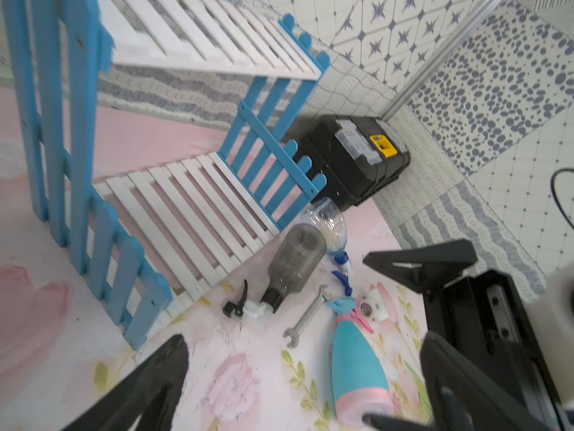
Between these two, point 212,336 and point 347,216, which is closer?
point 212,336

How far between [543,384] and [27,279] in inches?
18.01

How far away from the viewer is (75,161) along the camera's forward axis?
0.196 meters

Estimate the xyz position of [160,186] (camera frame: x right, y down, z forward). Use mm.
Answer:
(-205, -45, 411)

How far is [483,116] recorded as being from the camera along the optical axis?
2.143 feet

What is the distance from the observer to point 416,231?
0.820 m

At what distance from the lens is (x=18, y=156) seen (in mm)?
344

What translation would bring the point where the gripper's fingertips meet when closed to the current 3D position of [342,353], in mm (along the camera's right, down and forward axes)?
(85, 163, 300)

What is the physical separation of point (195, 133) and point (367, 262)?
0.488 metres

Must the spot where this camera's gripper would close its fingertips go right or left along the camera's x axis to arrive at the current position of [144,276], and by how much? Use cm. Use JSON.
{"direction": "left", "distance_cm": 12.3}

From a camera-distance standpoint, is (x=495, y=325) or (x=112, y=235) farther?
(x=112, y=235)

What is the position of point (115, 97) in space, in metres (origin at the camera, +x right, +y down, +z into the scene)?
(-0.330, -0.214, 0.488)

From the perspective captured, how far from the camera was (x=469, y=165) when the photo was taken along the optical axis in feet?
2.249

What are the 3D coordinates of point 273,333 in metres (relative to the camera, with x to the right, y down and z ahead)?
(-0.021, 0.179, 0.400)

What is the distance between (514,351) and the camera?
0.138 metres

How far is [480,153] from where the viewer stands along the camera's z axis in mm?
662

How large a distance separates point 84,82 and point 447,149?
2.838ft

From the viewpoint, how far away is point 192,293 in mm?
349

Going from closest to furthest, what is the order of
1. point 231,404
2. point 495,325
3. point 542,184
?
point 495,325 < point 231,404 < point 542,184

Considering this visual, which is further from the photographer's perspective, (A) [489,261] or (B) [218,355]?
(A) [489,261]

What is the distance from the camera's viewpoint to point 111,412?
0.214 feet

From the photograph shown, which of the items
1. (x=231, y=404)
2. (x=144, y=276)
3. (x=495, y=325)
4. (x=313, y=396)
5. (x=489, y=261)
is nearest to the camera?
(x=495, y=325)

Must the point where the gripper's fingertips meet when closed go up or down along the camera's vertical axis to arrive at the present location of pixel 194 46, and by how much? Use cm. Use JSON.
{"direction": "up", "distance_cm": 17.2}

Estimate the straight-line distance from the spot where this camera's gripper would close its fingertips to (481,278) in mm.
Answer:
163

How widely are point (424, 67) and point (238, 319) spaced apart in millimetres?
880

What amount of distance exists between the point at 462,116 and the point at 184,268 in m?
0.837

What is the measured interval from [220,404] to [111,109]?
0.491 m
